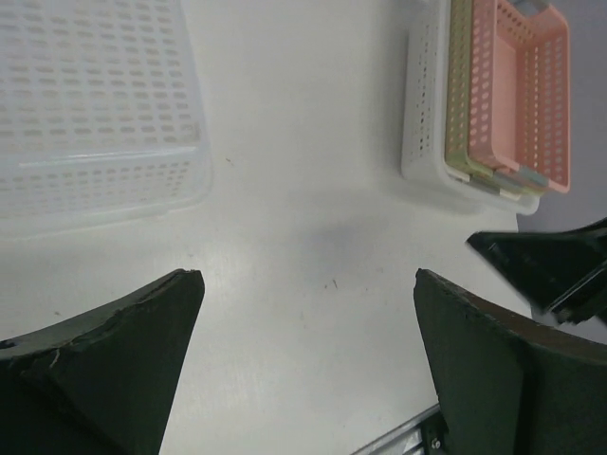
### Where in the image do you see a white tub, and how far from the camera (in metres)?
x=422, y=114, 0.538 m

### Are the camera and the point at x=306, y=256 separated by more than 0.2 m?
Yes

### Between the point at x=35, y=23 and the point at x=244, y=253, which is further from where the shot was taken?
The point at x=244, y=253

